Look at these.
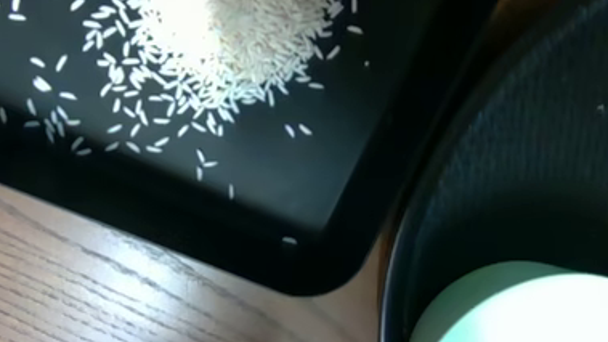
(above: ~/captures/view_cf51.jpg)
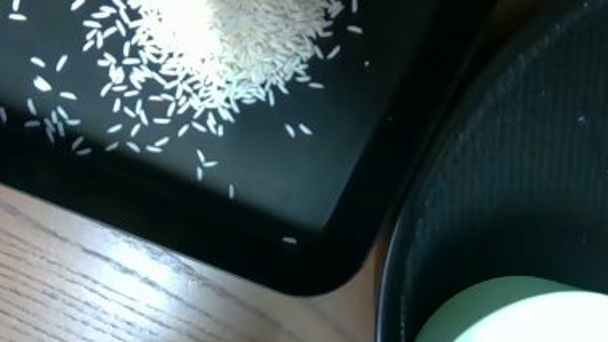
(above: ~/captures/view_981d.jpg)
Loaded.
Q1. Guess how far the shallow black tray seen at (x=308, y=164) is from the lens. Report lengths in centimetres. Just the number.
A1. 23.5

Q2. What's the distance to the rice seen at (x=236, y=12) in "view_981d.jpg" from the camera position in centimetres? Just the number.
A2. 21.6

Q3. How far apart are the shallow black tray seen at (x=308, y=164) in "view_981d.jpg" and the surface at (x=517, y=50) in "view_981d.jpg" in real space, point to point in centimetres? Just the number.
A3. 10.2

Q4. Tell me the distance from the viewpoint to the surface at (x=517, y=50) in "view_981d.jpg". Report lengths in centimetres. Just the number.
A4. 22.9

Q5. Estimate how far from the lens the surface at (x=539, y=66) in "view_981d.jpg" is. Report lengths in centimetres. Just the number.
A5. 23.4

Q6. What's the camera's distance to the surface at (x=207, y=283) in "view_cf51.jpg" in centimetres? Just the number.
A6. 24.5

